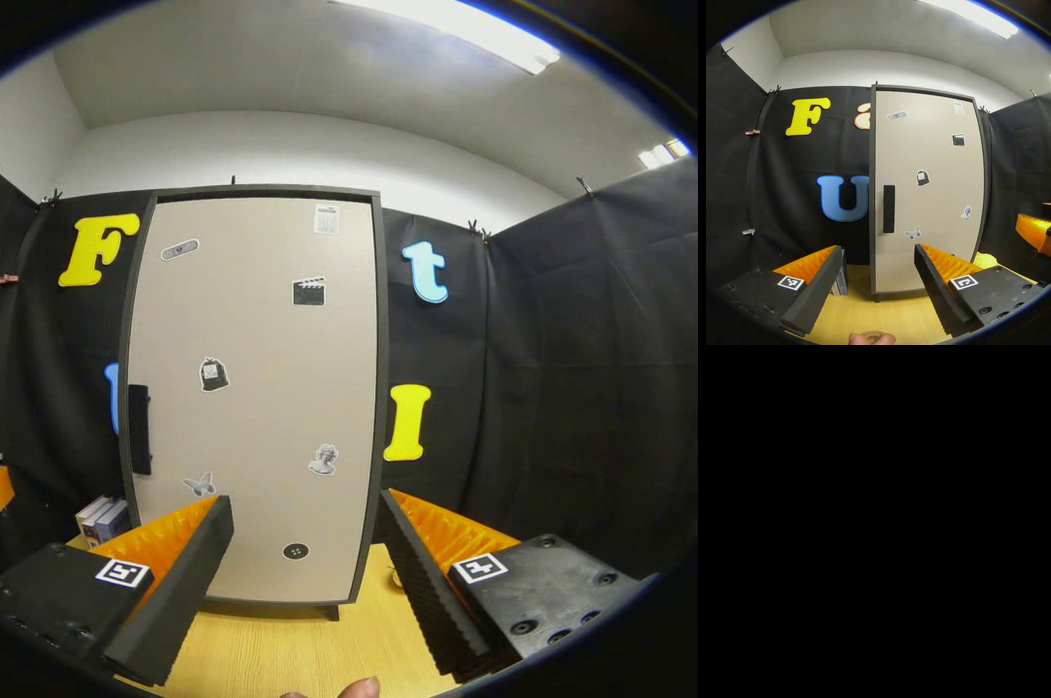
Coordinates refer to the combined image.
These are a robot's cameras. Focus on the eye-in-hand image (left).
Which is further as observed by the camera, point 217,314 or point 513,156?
point 513,156

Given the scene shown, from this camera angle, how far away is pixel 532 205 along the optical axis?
150.9cm

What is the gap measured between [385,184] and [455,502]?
1.556 metres

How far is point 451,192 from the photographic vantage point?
1.334 metres

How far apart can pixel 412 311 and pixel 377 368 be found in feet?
2.347

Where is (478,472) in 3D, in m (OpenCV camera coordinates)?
(0.501, 0.509, 1.013)

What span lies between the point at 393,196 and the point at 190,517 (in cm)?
142.4

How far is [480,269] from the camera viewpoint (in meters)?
1.151

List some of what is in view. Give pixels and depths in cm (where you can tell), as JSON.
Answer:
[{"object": "wooden table", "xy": [297, 649]}, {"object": "dark vertical handle", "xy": [139, 429], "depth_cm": 31.6}]

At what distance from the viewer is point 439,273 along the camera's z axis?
109.9cm

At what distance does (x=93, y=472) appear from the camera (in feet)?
2.110

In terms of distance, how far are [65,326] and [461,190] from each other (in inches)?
71.81

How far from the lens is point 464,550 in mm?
91

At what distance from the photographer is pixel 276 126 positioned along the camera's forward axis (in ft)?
3.526

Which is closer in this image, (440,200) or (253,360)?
(253,360)

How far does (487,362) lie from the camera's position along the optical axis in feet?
3.610

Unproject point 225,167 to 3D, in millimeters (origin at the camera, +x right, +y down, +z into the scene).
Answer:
(-452, -830, 971)

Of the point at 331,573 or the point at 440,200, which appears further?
the point at 440,200
